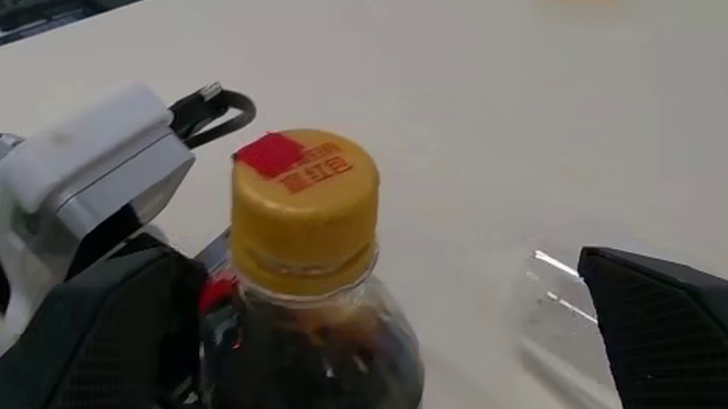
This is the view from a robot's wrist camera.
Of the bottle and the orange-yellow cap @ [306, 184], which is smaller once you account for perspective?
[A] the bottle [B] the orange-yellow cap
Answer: [B] the orange-yellow cap
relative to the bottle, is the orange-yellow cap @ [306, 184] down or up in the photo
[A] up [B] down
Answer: [A] up
